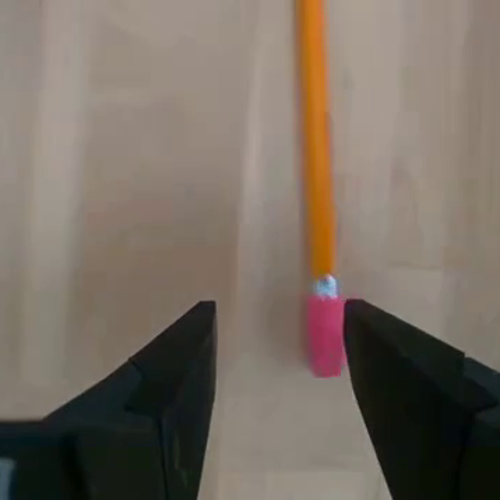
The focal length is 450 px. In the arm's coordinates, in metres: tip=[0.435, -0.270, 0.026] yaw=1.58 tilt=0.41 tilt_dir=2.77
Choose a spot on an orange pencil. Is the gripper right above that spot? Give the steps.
Orange pencil: pixel (326, 302)
Where the gripper would land: (264, 316)
Gap right in the image ≈ 0.019 m
Gap up in the image ≈ 0.004 m
Image right, in the arm's axes = (cos(yaw), sin(yaw)) = (cos(1.58), sin(1.58)) = (-0.009, 1.000)
Image up, in the arm's axes = (-sin(yaw), cos(yaw)) = (-1.000, -0.009)
Move = gap right * image right + gap up * image up = 0.019 * (-0.009, 1.000) + 0.004 * (-1.000, -0.009) = (-0.004, 0.019) m
New position = tip + move = (0.435, -0.270) + (-0.004, 0.019) = (0.431, -0.251) m
Length of the move = sqrt((-0.004)^2 + 0.019^2) = 0.019 m
Lined up (within 0.02 m)? 0.019 < 0.02, so yes
